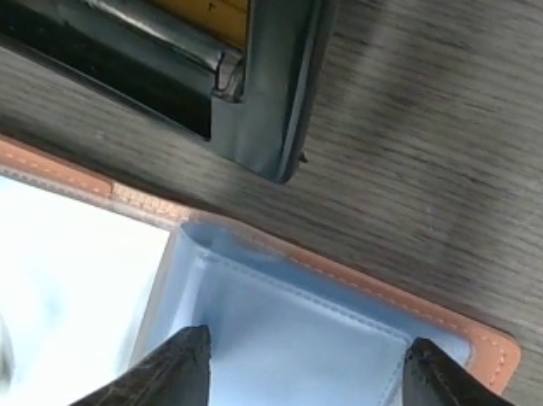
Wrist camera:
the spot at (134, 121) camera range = 16.0 centimetres.
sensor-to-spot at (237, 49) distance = 10.6 centimetres.
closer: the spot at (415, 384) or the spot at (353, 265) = The spot at (415, 384).
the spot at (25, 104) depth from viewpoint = 16.5 centimetres.
